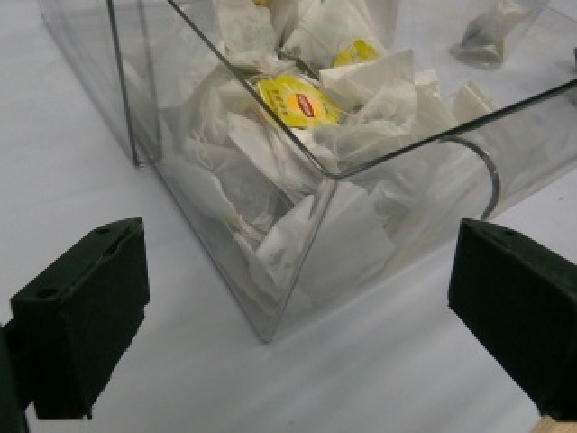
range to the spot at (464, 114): 18.7 centimetres
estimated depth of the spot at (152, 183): 20.5 centimetres
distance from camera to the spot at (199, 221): 17.4 centimetres
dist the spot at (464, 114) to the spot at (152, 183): 15.8 centimetres
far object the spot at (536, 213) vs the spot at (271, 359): The spot at (536, 213)
